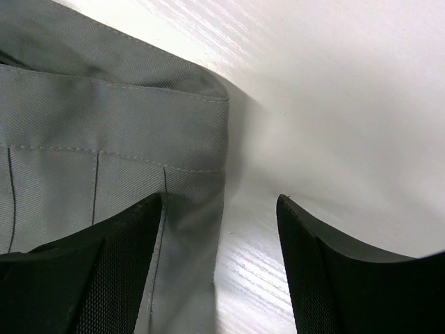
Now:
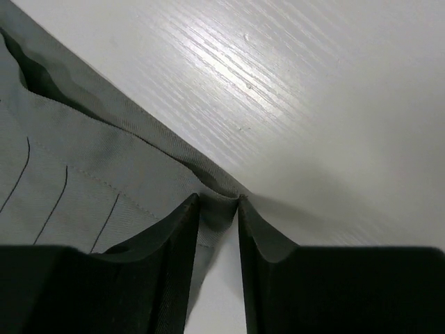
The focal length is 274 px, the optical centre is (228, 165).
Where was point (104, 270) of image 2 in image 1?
on the gripper
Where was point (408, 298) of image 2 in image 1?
on the gripper
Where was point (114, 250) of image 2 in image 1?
on the gripper
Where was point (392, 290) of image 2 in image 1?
on the gripper
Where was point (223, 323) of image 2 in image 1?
out of view
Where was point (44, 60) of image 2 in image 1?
out of view
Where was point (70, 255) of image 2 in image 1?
on the gripper
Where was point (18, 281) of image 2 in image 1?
on the gripper
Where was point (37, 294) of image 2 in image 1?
on the gripper
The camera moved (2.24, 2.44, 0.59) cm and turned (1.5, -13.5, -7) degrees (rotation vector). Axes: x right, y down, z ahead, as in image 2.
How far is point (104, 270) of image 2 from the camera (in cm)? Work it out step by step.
In image 1: it moves with the camera, so can't triangulate
Depth by eye ~ 4.3 cm
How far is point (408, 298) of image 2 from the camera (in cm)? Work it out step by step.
In image 1: it moves with the camera, so can't triangulate
Depth by eye ~ 3.0 cm
